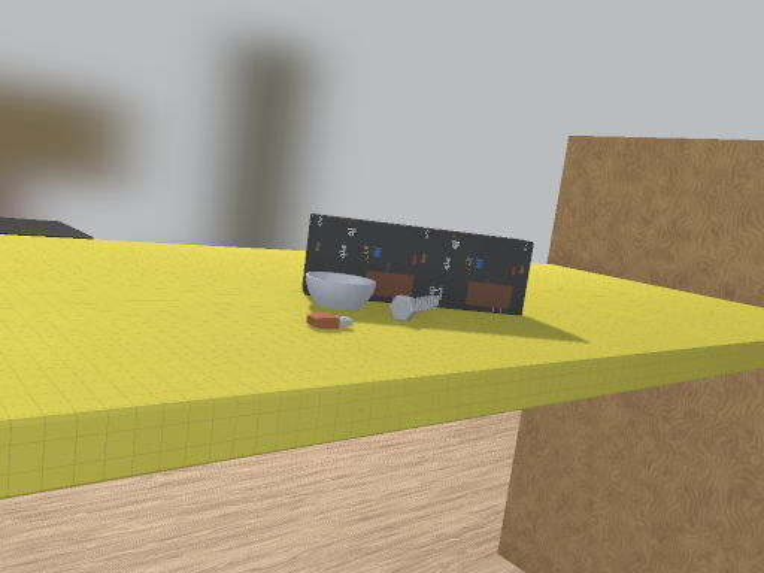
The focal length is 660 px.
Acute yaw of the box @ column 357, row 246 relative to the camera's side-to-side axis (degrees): 12
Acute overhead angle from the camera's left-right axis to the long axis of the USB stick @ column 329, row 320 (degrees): 32
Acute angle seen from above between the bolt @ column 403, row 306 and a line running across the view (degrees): 62
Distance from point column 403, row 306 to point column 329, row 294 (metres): 0.059
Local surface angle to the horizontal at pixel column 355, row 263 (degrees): 90
